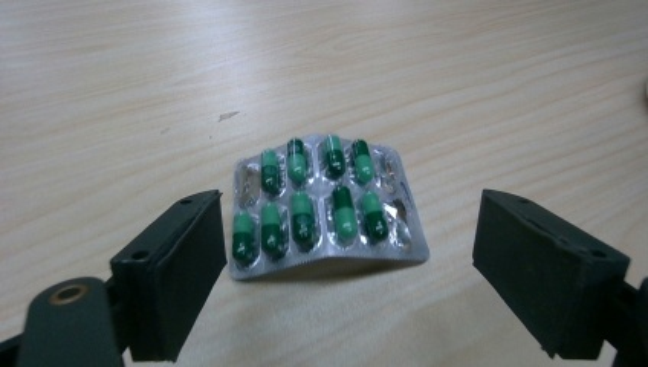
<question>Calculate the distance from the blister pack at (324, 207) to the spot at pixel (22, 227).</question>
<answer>127 mm</answer>
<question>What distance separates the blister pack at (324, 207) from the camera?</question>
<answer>125 mm</answer>
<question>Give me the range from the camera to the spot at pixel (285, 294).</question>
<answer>125 mm</answer>
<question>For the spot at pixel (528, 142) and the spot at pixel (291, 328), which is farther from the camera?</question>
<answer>the spot at pixel (528, 142)</answer>
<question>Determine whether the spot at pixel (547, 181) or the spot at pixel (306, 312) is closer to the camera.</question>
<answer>the spot at pixel (306, 312)</answer>
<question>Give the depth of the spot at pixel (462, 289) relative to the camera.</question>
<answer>127 mm</answer>
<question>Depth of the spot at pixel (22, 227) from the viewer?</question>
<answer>138 mm</answer>
